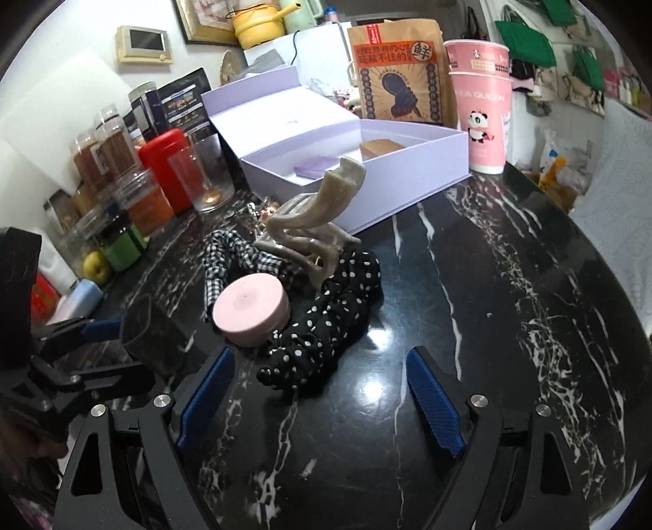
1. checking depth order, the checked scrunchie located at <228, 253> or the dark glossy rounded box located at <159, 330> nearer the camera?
the dark glossy rounded box
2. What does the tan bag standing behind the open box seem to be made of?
Brown paper
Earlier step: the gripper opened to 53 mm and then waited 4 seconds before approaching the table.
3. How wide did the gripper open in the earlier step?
The gripper opened to 53 mm.
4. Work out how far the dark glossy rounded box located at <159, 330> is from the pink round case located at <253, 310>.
6.6 centimetres
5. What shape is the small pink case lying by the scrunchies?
Round, like a short disc
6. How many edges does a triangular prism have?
Nine edges
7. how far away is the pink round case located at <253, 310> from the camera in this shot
14.4 centimetres
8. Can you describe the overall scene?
A gripper reaches over a dark marbled tabletop where several scrunchies and a small pink case sit together. Behind them are an open lavender box, a paper bag and pink cups, with a cluster of jars and glasses on the left. Green bags hang in the background on the right.
